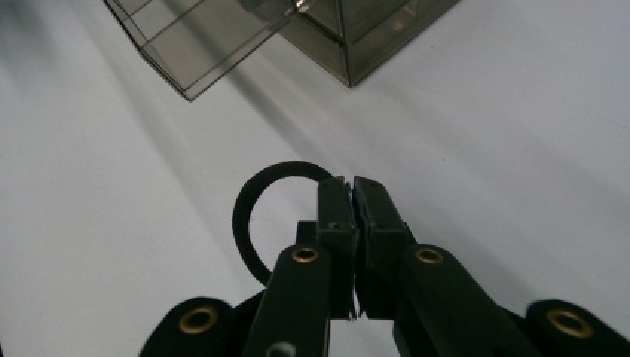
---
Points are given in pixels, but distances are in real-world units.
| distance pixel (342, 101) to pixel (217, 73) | 0.089 m |
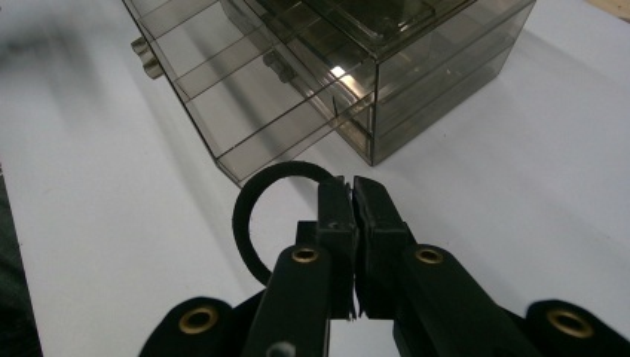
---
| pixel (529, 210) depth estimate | 0.209 m |
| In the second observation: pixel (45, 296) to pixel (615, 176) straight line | 0.404 m |
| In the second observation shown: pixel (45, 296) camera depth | 0.233 m |
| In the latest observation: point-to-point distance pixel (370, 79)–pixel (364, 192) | 0.088 m |
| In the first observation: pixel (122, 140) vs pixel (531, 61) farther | Pixel (122, 140) |
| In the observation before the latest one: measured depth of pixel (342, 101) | 0.207 m |
